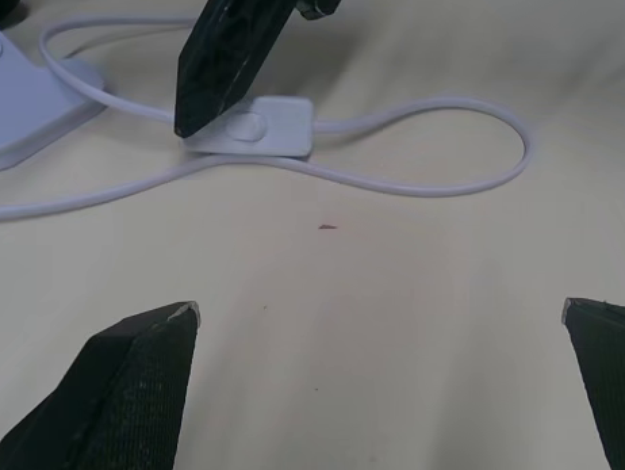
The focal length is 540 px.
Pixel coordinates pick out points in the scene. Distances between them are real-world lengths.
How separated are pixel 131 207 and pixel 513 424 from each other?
16.3cm

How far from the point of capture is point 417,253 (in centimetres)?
20.3

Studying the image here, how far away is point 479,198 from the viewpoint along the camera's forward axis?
0.739 feet

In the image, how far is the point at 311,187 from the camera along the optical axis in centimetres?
22.9

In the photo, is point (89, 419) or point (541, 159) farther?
point (541, 159)

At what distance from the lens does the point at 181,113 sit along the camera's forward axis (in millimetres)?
217

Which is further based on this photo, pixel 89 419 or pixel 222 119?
pixel 222 119

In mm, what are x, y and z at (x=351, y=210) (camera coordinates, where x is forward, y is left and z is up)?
(220, -16, 10)

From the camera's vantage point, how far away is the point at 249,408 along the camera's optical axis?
0.158m

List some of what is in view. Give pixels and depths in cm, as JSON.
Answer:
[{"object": "white oblong switch", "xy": [263, 130], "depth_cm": 23.0}]

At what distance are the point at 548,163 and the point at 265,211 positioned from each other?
131 millimetres

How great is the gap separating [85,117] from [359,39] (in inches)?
6.22

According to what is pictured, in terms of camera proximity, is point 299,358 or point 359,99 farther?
point 359,99

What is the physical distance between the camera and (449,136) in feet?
0.835

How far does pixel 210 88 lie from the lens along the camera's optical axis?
8.44 inches

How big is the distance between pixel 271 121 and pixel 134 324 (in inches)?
6.20

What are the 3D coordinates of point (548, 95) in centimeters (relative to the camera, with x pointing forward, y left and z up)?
(28.2, -12.6, 7.4)

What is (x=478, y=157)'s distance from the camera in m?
0.244
